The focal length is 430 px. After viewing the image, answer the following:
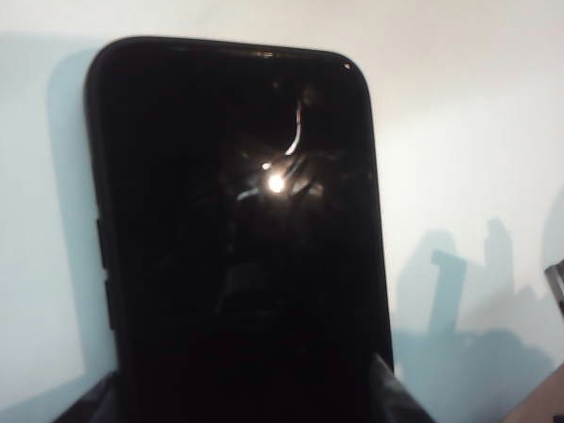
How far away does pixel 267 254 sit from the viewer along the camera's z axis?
11.0cm

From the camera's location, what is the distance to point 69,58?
3.89 inches

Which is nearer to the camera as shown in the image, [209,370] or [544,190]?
[209,370]

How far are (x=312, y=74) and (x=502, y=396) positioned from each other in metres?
0.163

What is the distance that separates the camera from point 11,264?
94 mm

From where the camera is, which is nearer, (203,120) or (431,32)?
(203,120)

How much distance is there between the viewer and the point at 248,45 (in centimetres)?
10.7

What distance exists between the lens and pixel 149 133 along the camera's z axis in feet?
0.314

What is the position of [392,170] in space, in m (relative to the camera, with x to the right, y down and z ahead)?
(0.039, -0.014, 0.151)

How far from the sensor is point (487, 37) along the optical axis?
6.97 inches

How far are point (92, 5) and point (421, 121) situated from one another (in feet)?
0.369

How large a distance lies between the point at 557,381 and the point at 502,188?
101 mm

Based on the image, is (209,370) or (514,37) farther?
(514,37)

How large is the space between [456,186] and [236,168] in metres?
0.102

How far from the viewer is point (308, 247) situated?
0.380 ft

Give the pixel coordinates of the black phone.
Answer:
(242, 228)

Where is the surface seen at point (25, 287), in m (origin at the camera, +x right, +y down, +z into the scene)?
(-0.056, 0.017, 0.095)

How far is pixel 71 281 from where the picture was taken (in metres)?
0.099
